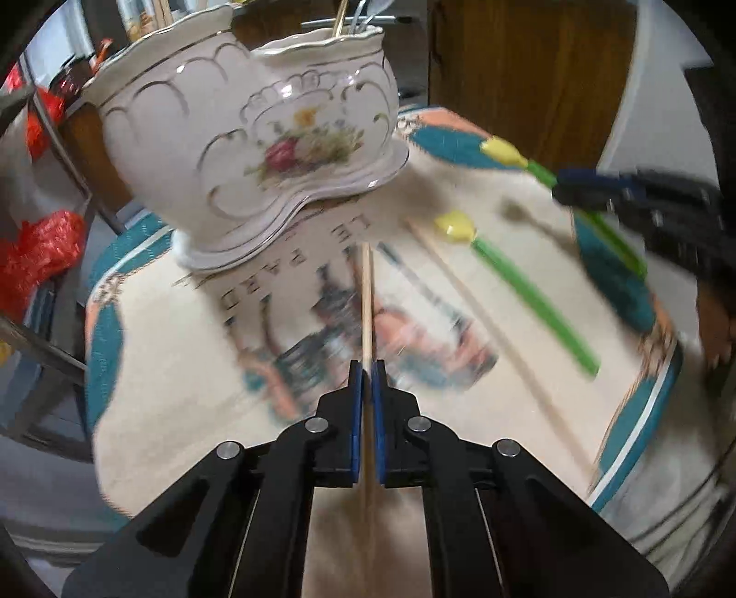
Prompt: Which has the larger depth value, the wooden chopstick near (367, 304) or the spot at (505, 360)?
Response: The farther one is the wooden chopstick near (367, 304).

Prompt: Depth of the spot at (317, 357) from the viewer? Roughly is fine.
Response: I'd estimate 14 centimetres.

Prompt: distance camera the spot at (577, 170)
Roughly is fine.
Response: Close to 12 centimetres.

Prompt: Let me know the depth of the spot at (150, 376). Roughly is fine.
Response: Depth: 14 centimetres.

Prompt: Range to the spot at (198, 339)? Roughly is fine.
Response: Around 15 centimetres.

